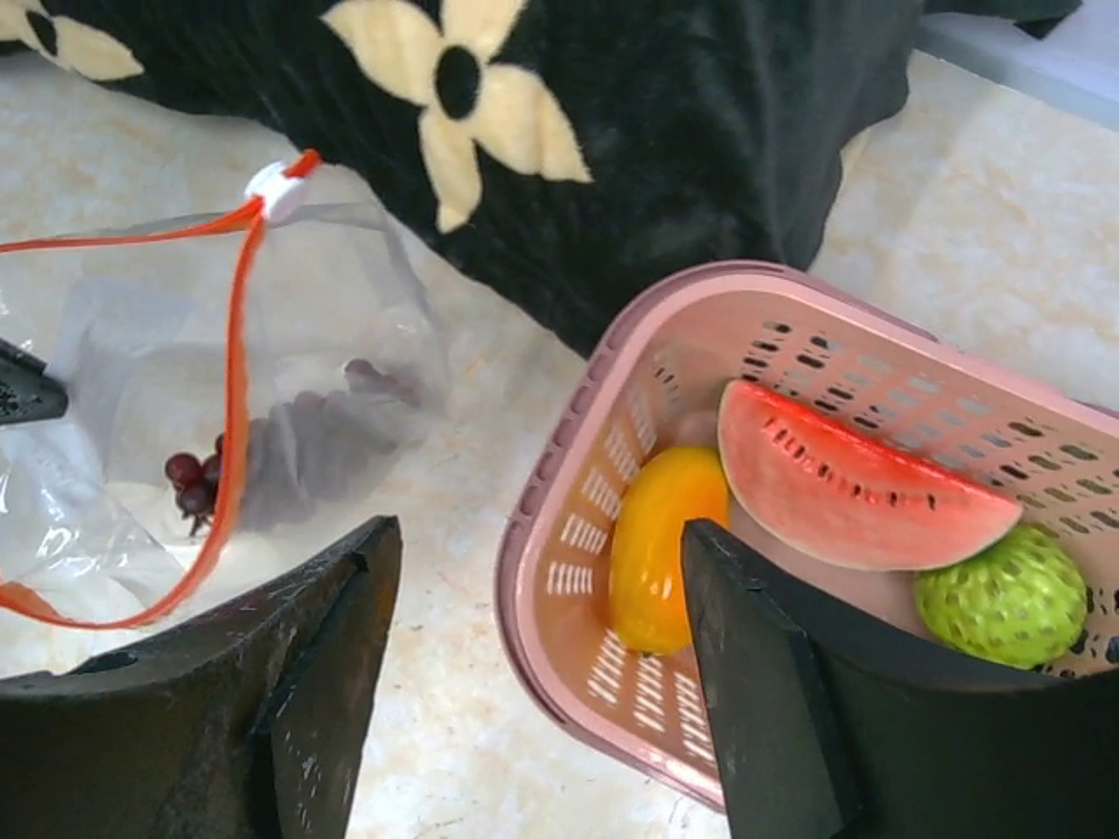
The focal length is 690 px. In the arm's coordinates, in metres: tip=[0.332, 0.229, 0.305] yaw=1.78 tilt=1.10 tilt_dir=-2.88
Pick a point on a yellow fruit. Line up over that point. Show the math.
Yellow fruit: at (677, 488)
Where the gripper would land: (582, 552)
Offset right in the image: about 0.050 m
Offset up in the image: about 0.036 m
Image right, in the arm's axes = (cos(yaw), sin(yaw)) = (cos(1.78), sin(1.78)) = (-0.208, 0.978)
Image up, in the arm's axes = (-sin(yaw), cos(yaw)) = (-0.978, -0.208)
Move = offset right * image right + offset up * image up = 0.050 * (-0.208, 0.978) + 0.036 * (-0.978, -0.208) = (-0.046, 0.041) m
Target = tip + move = (0.332, 0.229) + (-0.046, 0.041) = (0.286, 0.270) m
Length of the move = sqrt((-0.046)^2 + 0.041^2) = 0.062 m
Lined up before the move (within 0.02 m)? 0.062 >= 0.02, so no
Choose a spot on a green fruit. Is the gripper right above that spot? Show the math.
Green fruit: at (1011, 603)
Where the gripper would land: (582, 552)
Offset right in the image: about 0.206 m
Offset up in the image: about -0.024 m
Image right, in the arm's axes = (cos(yaw), sin(yaw)) = (cos(1.78), sin(1.78)) = (-0.208, 0.978)
Image up, in the arm's axes = (-sin(yaw), cos(yaw)) = (-0.978, -0.208)
Move = offset right * image right + offset up * image up = 0.206 * (-0.208, 0.978) + (-0.024) * (-0.978, -0.208) = (-0.019, 0.206) m
Target = tip + move = (0.332, 0.229) + (-0.019, 0.206) = (0.313, 0.435) m
Length of the move = sqrt((-0.019)^2 + 0.206^2) = 0.207 m
Lined up (within 0.02 m)? 0.207 >= 0.02, so no
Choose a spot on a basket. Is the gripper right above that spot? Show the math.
Basket: at (756, 322)
Where the gripper would land: (582, 552)
Offset right in the image: about 0.079 m
Offset up in the image: about 0.099 m
Image right, in the arm's axes = (cos(yaw), sin(yaw)) = (cos(1.78), sin(1.78)) = (-0.208, 0.978)
Image up, in the arm's axes = (-sin(yaw), cos(yaw)) = (-0.978, -0.208)
Move = offset right * image right + offset up * image up = 0.079 * (-0.208, 0.978) + 0.099 * (-0.978, -0.208) = (-0.113, 0.057) m
Target = tip + move = (0.332, 0.229) + (-0.113, 0.057) = (0.219, 0.286) m
Length of the move = sqrt((-0.113)^2 + 0.057^2) = 0.127 m
Lined up (within 0.02 m)? 0.127 >= 0.02, so no
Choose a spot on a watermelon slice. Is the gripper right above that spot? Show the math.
Watermelon slice: at (841, 497)
Where the gripper would land: (582, 552)
Offset right in the image: about 0.134 m
Offset up in the image: about 0.030 m
Image right, in the arm's axes = (cos(yaw), sin(yaw)) = (cos(1.78), sin(1.78)) = (-0.208, 0.978)
Image up, in the arm's axes = (-sin(yaw), cos(yaw)) = (-0.978, -0.208)
Move = offset right * image right + offset up * image up = 0.134 * (-0.208, 0.978) + 0.030 * (-0.978, -0.208) = (-0.057, 0.125) m
Target = tip + move = (0.332, 0.229) + (-0.057, 0.125) = (0.275, 0.354) m
Length of the move = sqrt((-0.057)^2 + 0.125^2) = 0.137 m
Lined up (within 0.02 m)? 0.137 >= 0.02, so no
